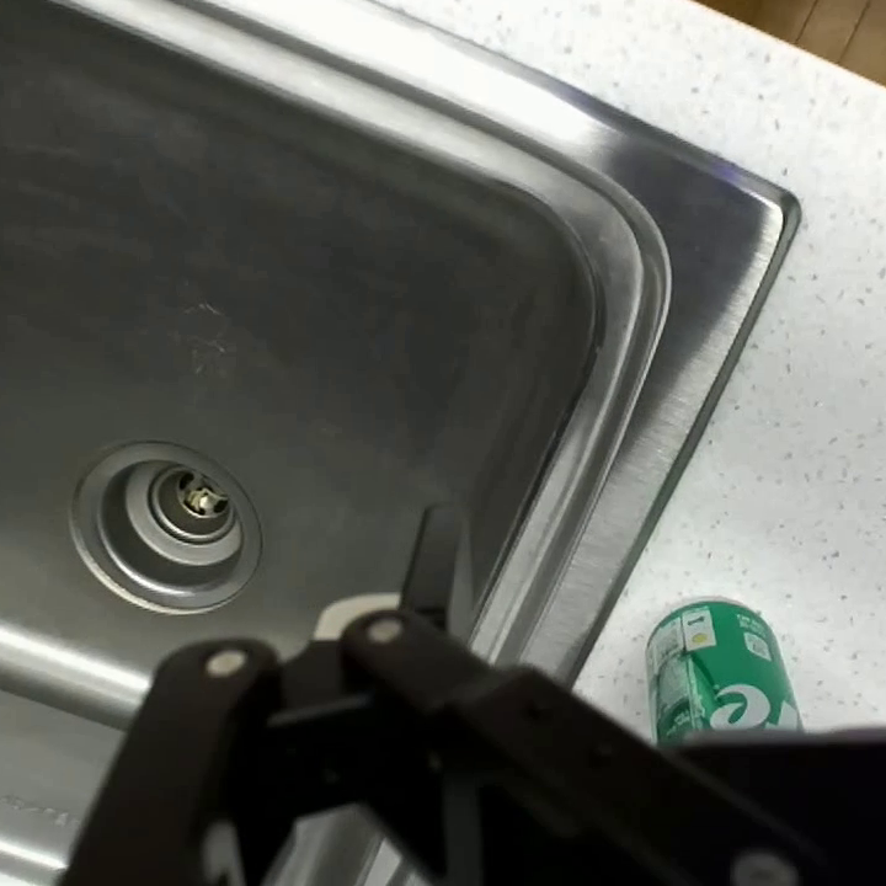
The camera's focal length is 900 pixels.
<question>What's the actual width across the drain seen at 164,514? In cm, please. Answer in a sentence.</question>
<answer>The real-world width of the drain seen at 164,514 is close to 10.9 cm.</answer>
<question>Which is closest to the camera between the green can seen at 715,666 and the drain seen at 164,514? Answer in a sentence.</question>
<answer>Between the green can seen at 715,666 and the drain seen at 164,514, the one more in the foreground is the green can.</answer>
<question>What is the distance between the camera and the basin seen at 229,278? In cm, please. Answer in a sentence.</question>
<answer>The camera is separated from the basin seen at 229,278 by 46.6 cm.</answer>
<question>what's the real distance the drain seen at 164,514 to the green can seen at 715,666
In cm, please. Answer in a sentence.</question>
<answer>The actual distance between the drain seen at 164,514 and the green can seen at 715,666 is close to 34.4 cm.</answer>
